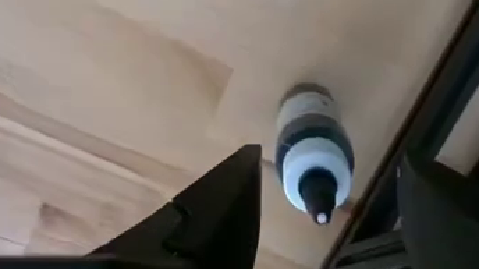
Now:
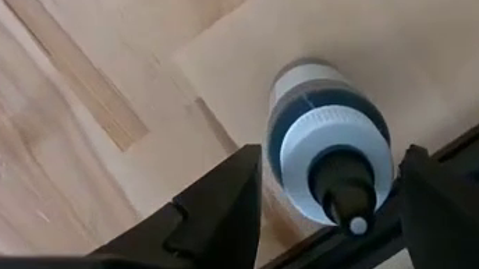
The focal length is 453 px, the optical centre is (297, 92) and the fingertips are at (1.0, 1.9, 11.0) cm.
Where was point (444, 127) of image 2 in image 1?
[410, 85]
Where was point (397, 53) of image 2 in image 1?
[352, 50]
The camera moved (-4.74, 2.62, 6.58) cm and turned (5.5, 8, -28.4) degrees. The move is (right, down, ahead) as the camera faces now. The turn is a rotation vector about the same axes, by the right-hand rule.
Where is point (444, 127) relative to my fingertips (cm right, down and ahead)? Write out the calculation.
Match in image 1: (410, 85)
Lens distortion: small
Corrected for the turn = (410, 85) rotated by (-5.5, -8, 28.4) degrees = (327, 165)
Parallax in x = 327 - 444 = -117 px
Pixels from centre = 327 - 297 = 30 px
Depth = (focal length · move right - pixels from centre · move ahead) / parallax = (453 · (-4.74) - 30 · 6.58) / (-117) = (-2147.22 - 197.4) / (-117) = -2344.62 / (-117) = 20.0 cm
Right of the camera = (x - centre x) · depth / focal length = (444 - 297) · 20.0 / 453 = 6.5 cm
Down from the camera = (y - centre y) · depth / focal length = (127 - 92) · 20.0 / 453 = 1.5 cm
Offset = (right, down, depth) - fingertips = (6.5, 1.5, 20.0) - (1.0, 1.9, 11.0) = (5.5, -0.4, 9.0) cm
If I closed now, would that point be between the fingertips? no
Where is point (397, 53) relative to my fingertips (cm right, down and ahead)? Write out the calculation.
Match in image 1: (352, 50)
Lens distortion: small
Corrected for the turn = (352, 50) rotated by (-5.5, -8, 28.4) degrees = (294, 108)
Parallax in x = 294 - 397 = -103 px
Pixels from centre = 294 - 297 = -3 px
Depth = (focal length · move right - pixels from centre · move ahead) / parallax = (453 · (-4.74) - (-3) · 6.58) / (-103) = (-2147.22 - (-19.74)) / (-103) = -2127.48 / (-103) = 20.7 cm
Right of the camera = (x - centre x) · depth / focal length = (397 - 297) · 20.7 / 453 = 4.6 cm
Down from the camera = (y - centre y) · depth / focal length = (53 - 92) · 20.7 / 453 = -1.8 cm
Offset = (right, down, depth) - fingertips = (4.6, -1.8, 20.7) - (1.0, 1.9, 11.0) = (3.6, -3.7, 9.7) cm
If I closed now, would that point be between the fingertips? no
